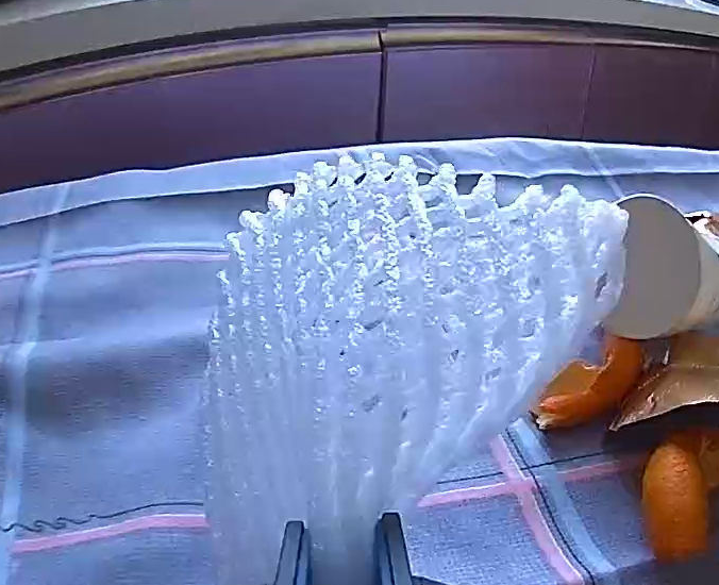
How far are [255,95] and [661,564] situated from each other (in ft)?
1.772

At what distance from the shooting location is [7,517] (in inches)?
6.68

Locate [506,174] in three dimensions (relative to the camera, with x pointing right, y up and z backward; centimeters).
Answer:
(8.8, 7.2, -38.5)

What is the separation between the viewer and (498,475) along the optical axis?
0.202 m

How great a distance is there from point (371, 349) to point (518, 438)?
112mm

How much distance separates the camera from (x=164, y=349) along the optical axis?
0.777 feet

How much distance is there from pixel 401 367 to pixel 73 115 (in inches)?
19.66

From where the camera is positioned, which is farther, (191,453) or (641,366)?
(641,366)

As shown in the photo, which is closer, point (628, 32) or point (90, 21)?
point (90, 21)

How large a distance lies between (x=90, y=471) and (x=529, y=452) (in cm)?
14.4

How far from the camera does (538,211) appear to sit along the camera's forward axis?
0.447 feet

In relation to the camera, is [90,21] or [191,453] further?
[90,21]

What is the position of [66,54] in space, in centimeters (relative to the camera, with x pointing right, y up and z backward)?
(-24.2, 20.6, -48.7)

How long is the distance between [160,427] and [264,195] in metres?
0.165

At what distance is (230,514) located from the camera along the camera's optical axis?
0.128 m

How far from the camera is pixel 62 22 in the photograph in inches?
18.63

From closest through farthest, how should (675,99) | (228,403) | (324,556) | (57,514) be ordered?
(324,556)
(228,403)
(57,514)
(675,99)

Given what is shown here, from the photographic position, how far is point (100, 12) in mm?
487

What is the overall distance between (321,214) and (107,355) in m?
0.123

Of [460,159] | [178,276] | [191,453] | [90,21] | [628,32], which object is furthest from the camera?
[628,32]

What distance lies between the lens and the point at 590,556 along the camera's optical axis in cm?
17.5

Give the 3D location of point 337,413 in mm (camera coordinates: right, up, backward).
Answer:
(-4, -22, -117)

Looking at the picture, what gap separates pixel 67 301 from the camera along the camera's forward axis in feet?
0.842
